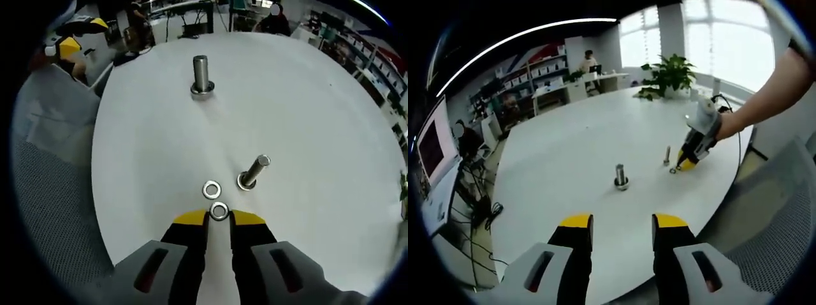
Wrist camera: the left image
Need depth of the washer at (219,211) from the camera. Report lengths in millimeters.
121 millimeters.
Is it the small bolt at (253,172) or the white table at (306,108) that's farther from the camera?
The white table.
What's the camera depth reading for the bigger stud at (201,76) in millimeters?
162 millimeters.
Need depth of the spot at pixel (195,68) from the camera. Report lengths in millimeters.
152 millimeters.
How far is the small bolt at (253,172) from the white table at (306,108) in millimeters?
186 millimeters.
